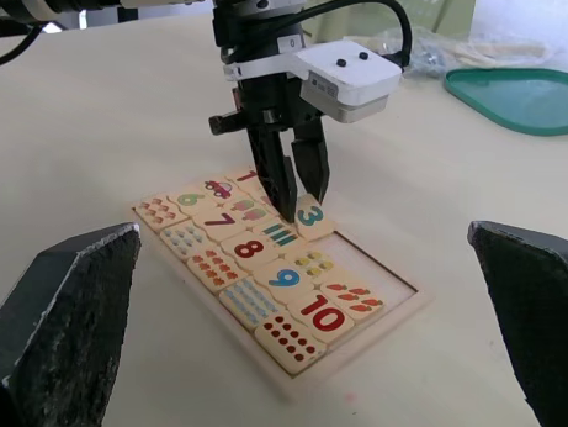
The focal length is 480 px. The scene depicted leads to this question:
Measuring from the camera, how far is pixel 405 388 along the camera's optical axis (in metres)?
0.259

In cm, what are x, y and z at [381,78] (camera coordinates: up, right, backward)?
(7.3, 5.2, -26.2)

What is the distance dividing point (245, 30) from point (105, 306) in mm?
244

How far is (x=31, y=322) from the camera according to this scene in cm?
6.0

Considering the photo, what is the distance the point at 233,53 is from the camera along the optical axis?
29.7 centimetres

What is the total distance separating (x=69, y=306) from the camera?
6.7 cm

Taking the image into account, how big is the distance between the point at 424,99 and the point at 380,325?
0.394 m

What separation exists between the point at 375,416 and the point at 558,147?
0.417 meters

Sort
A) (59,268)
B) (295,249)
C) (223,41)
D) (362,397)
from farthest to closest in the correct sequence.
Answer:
(295,249) → (223,41) → (362,397) → (59,268)

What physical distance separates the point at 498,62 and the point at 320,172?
0.481 metres

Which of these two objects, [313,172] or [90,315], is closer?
[90,315]

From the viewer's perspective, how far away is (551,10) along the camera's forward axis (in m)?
0.774

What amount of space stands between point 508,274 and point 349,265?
24.3 cm

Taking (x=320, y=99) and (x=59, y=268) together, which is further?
(x=320, y=99)

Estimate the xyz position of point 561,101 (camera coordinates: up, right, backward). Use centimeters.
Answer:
(14.6, 36.3, -63.6)

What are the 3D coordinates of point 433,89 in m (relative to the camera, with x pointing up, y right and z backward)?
(0.163, 0.195, -0.635)

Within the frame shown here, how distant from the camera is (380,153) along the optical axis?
46.9 centimetres

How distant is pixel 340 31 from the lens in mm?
690

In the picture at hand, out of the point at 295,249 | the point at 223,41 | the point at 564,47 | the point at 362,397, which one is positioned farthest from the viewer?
the point at 564,47

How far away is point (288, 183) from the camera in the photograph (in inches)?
13.38

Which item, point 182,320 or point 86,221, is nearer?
point 182,320

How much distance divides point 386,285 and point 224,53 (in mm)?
184

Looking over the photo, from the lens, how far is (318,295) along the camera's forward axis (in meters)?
0.303
